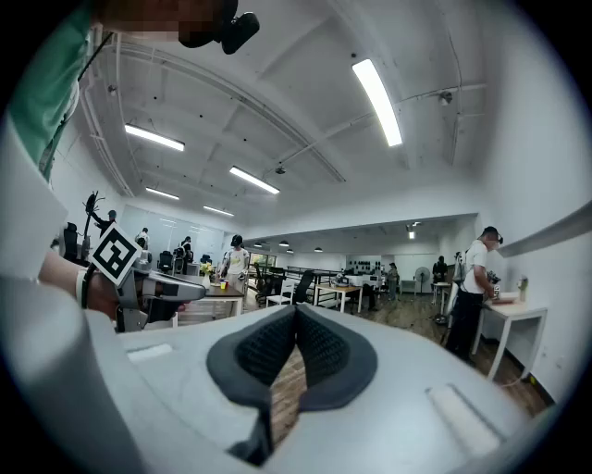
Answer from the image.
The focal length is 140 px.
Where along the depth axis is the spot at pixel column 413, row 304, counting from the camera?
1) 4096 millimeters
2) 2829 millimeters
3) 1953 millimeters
1

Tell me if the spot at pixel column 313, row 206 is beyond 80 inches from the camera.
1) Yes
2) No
1

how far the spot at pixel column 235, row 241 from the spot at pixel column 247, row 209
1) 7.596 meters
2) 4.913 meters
2

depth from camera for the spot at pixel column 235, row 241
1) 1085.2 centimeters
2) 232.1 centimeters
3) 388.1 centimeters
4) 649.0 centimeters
2

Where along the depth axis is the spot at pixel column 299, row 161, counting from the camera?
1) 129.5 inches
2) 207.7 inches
1

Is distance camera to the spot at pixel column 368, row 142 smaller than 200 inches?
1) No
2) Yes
2

